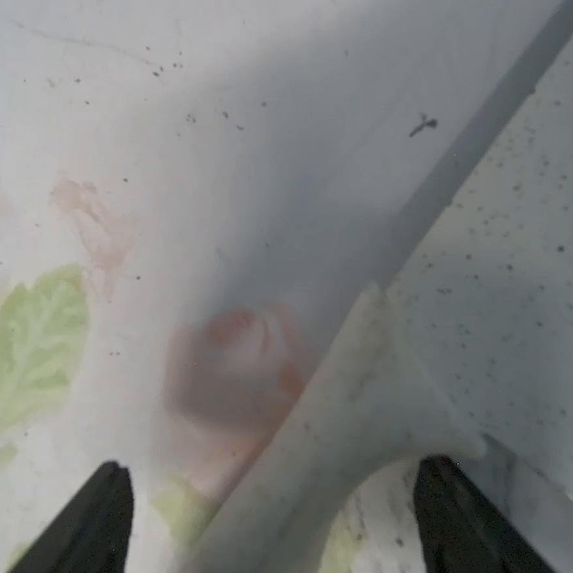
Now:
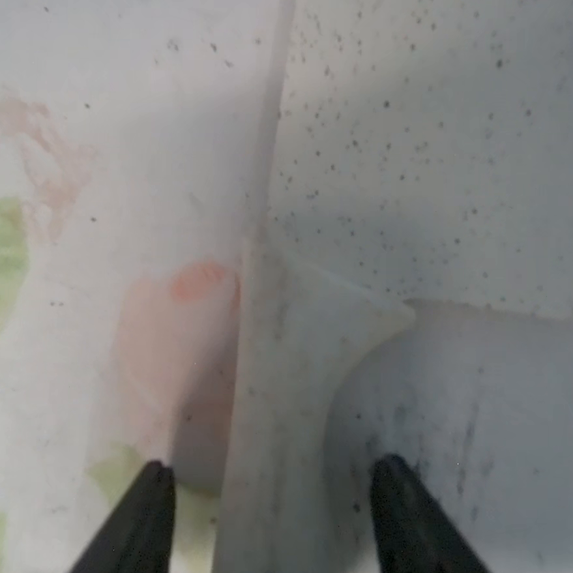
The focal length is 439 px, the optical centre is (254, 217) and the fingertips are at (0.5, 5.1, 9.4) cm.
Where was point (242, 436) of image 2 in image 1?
[279, 456]
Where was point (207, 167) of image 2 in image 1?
[230, 224]
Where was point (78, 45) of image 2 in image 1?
[114, 130]
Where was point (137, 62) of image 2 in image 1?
[162, 136]
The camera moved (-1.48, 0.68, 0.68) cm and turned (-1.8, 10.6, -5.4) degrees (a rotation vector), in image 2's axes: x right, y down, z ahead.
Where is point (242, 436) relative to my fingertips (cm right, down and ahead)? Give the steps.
Match in image 1: (279, 456)
Lens distortion: small
With the camera's turn undone = (279, 456) rotated by (1.8, -10.6, 5.4) degrees = (176, 438)
Parallax in x = 176 - 242 = -66 px
Pixels from centre = 176 - 254 = -78 px
Depth = (focal length · move right - pixels from centre · move ahead) / parallax = (439 · (-1.48) - (-78) · 0.68) / (-66) = (-649.72 - (-53.04)) / (-66) = -596.68 / (-66) = 9.0 cm
Right of the camera ≈ -0.3 cm
Down from the camera ≈ 4.2 cm
From the fingertips = (right, down, depth) - fingertips = (-0.3, 4.2, 9.0) - (0.5, 5.1, 9.4) = (-0.8, -0.9, -0.4) cm
Would the fingertips close on that exact spot? yes
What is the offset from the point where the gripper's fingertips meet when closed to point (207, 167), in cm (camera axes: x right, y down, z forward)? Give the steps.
Match in image 1: (230, 224)
Lens distortion: small
With the camera's turn undone = (230, 224) rotated by (1.8, -10.6, 5.4) degrees = (147, 204)
Parallax in x = 147 - 207 = -60 px
Pixels from centre = 147 - 254 = -107 px
Depth = (focal length · move right - pixels from centre · move ahead) / parallax = (439 · (-1.48) - (-107) · 0.68) / (-60) = (-649.72 - (-72.76)) / (-60) = -576.96 / (-60) = 9.6 cm
Right of the camera = (x - centre x) · depth / focal length = (207 - 254) · 9.6 / 439 = -1.0 cm
Down from the camera = (y - centre y) · depth / focal length = (167 - 217) · 9.6 / 439 = -1.1 cm
From the fingertips = (right, down, depth) - fingertips = (-1.0, -1.1, 9.6) - (0.5, 5.1, 9.4) = (-1.5, -6.2, 0.2) cm
Would the fingertips close on that exact spot? no
